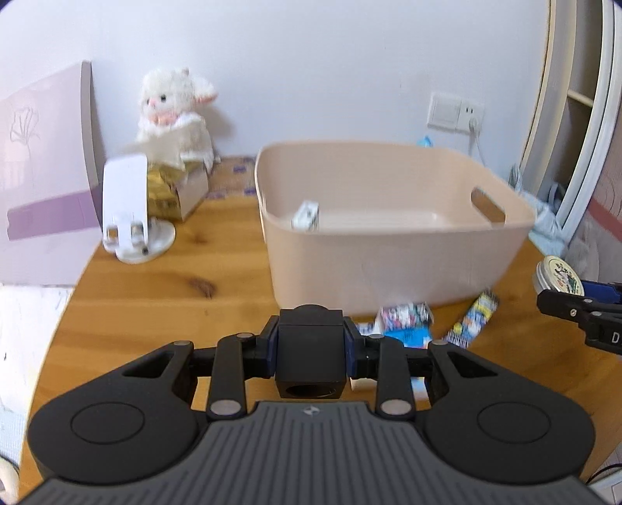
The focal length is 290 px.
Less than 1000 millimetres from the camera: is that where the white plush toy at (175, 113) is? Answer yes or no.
yes
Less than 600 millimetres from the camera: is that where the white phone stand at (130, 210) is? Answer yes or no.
yes
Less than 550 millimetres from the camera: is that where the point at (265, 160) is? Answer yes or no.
yes
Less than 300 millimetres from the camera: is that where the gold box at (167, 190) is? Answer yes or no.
no
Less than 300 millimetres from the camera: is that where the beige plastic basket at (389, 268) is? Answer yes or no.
yes
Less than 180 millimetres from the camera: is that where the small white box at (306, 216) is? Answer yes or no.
no
